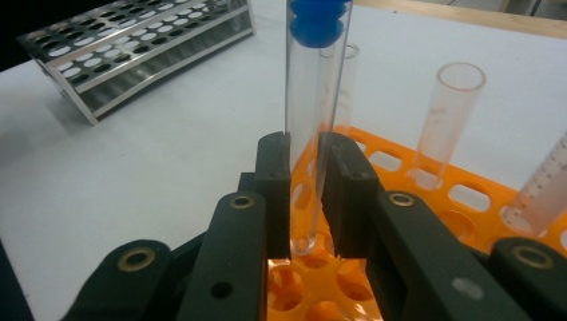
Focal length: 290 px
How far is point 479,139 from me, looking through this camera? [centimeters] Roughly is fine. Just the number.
23
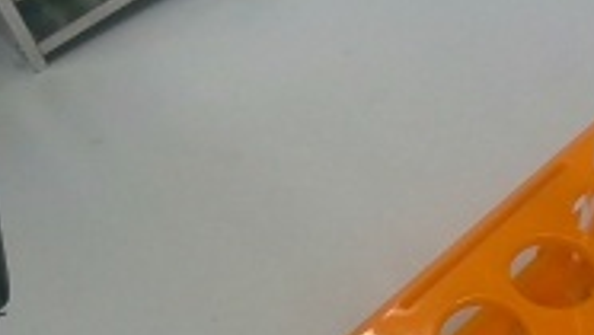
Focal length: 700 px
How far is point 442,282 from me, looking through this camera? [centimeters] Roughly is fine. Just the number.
15
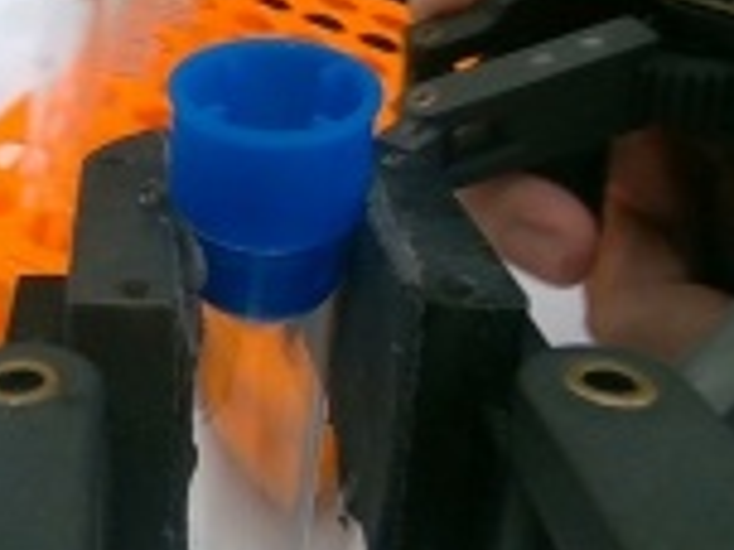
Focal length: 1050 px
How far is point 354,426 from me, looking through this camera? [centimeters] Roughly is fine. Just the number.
9
